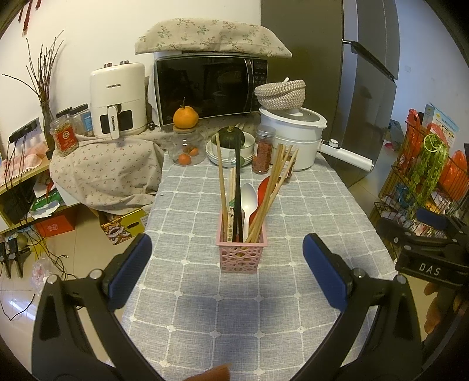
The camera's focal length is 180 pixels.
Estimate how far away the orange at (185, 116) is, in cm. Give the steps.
Real size ~ 7.6 cm
Endpoints: (178, 128), (192, 107)
Size in the image = sqrt((192 - 178)**2 + (128 - 107)**2) = 25 px
Distance = focal length * real size / size in the image = 180 * 7.6 / 25 = 54.7 cm
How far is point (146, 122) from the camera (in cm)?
64.7
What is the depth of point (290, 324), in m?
0.219
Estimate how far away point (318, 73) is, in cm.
59.0
